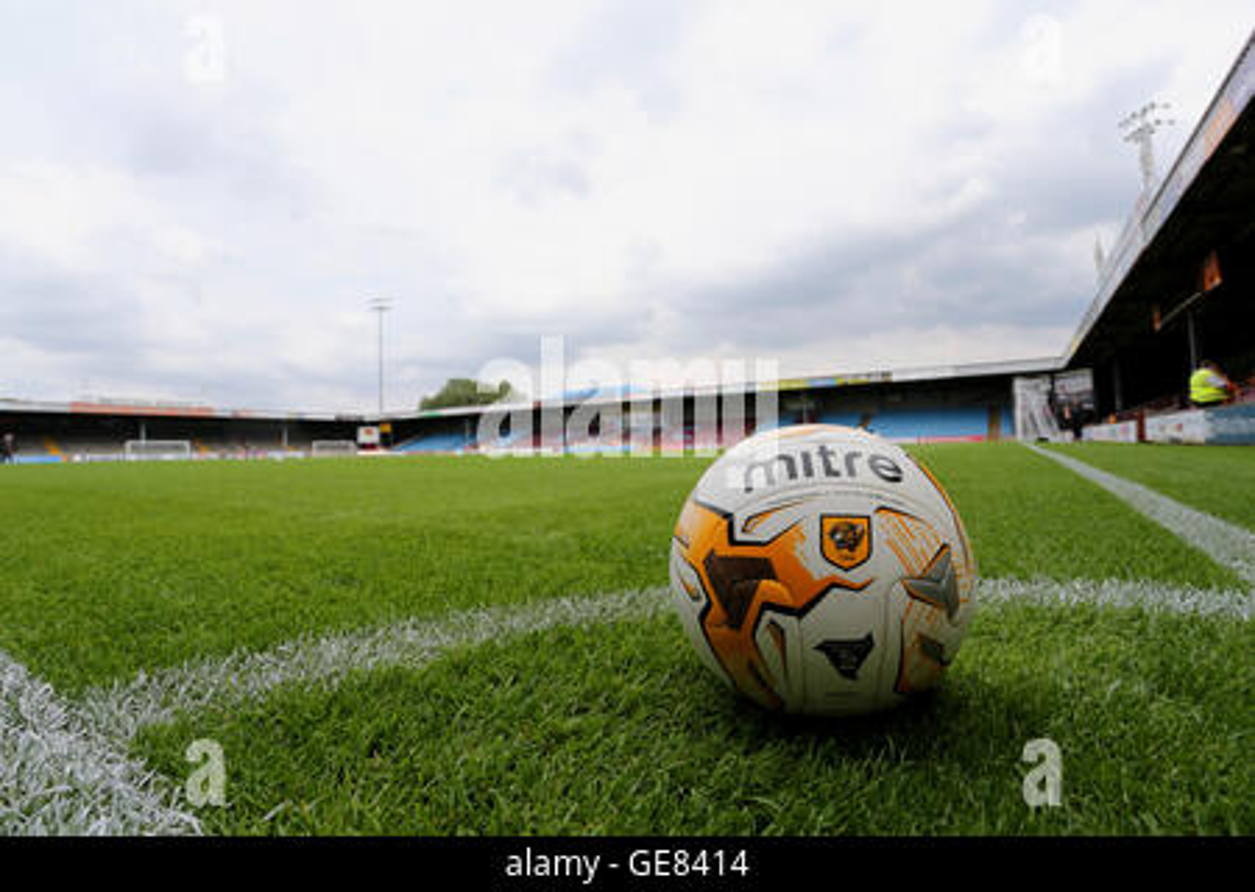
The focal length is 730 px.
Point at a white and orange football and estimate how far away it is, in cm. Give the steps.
Position in the image: (824, 572)
Edges: (687, 503), (960, 642)
Apparent span = √((960 - 687)² + (642 - 503)²) = 306 px
Real span ≈ 22.0 cm
Depth = focal length · real span / apparent span = 730 · 22.0 / 306 = 52.5 cm
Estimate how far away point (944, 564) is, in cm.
53.5
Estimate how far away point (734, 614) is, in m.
0.528
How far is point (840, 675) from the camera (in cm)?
51.0
